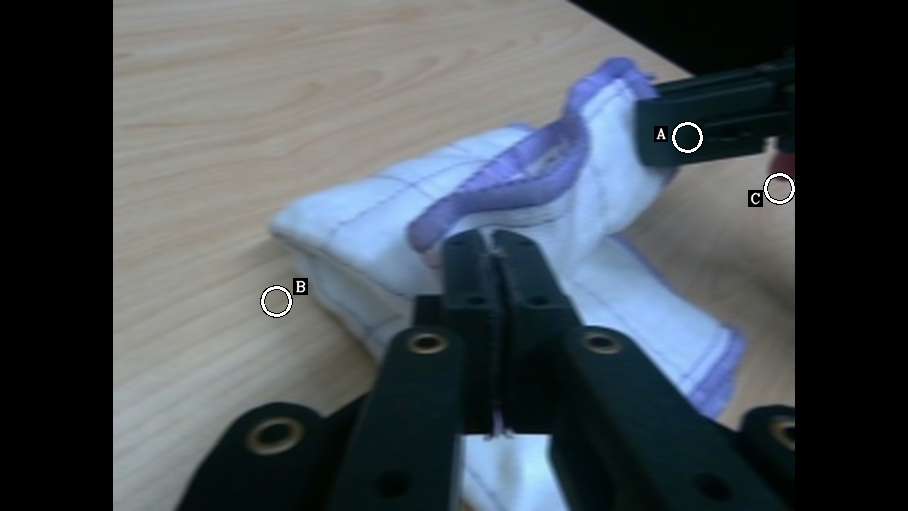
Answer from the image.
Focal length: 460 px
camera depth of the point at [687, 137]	6 inches
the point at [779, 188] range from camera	12 inches
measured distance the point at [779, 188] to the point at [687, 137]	8 inches
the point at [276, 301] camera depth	6 inches
